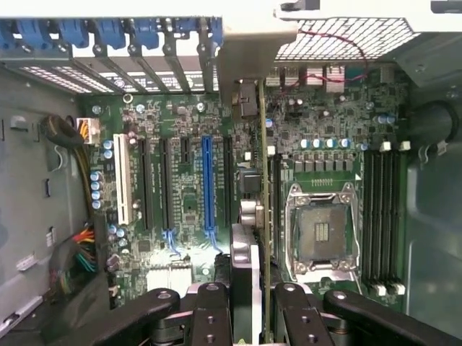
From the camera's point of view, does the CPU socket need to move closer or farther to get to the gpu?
Closer

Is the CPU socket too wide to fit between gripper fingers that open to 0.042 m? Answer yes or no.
Yes

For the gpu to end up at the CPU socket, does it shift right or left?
Right

